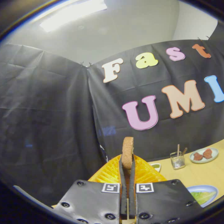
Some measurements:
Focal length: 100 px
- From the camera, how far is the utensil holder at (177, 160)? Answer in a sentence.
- The utensil holder at (177, 160) appears at a camera distance of 0.439 meters.
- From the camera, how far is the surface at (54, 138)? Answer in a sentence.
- The surface at (54, 138) appears at a camera distance of 0.622 meters.
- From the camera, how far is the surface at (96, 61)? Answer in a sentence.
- The surface at (96, 61) appears at a camera distance of 1.371 meters.
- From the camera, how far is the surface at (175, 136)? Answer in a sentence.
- The surface at (175, 136) appears at a camera distance of 0.722 meters.
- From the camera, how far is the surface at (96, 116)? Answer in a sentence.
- The surface at (96, 116) appears at a camera distance of 1.046 meters.
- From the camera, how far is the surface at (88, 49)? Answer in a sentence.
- The surface at (88, 49) appears at a camera distance of 1.215 meters.
